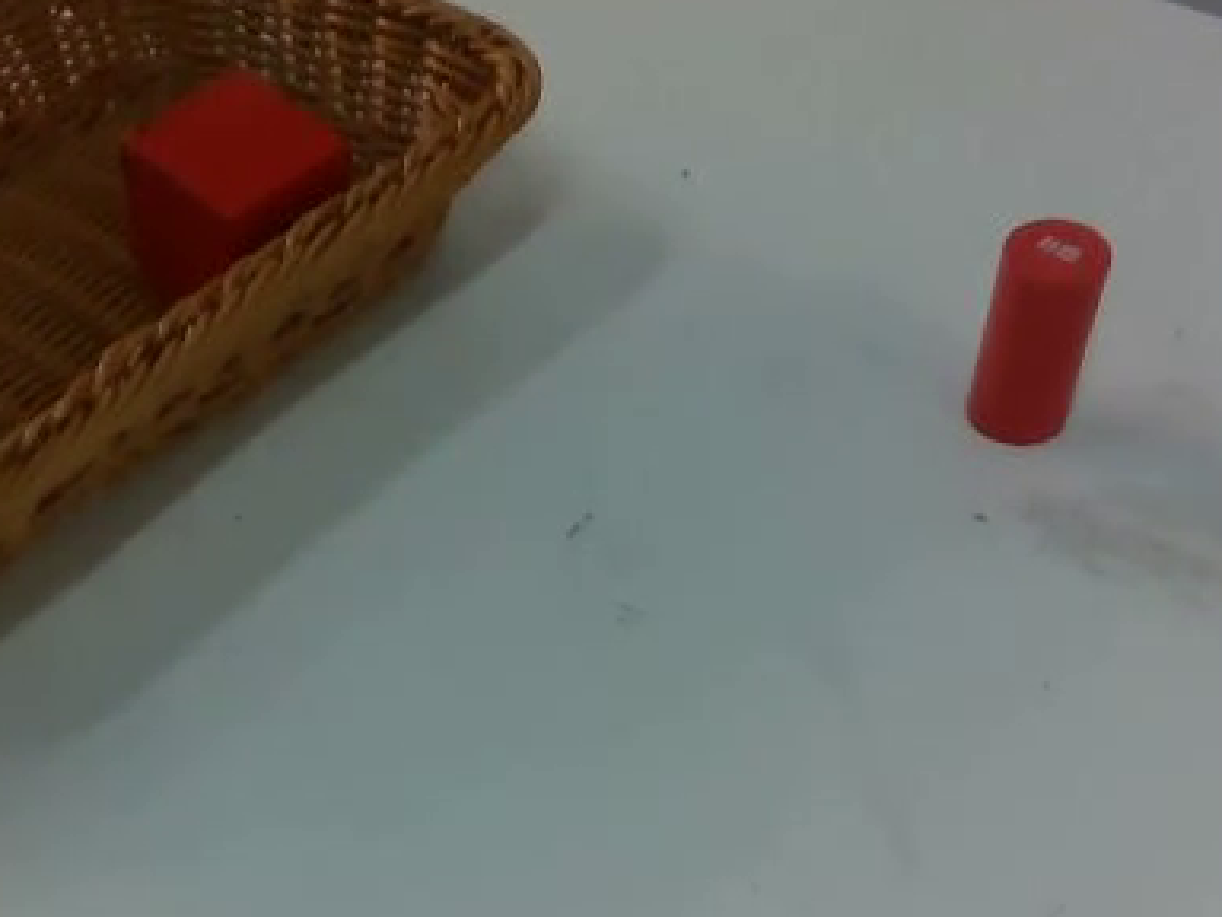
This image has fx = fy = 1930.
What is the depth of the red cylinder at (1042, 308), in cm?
54.7
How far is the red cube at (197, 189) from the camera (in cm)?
59.8
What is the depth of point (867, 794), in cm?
49.2
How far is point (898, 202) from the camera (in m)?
0.65
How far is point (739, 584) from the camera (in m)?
0.54
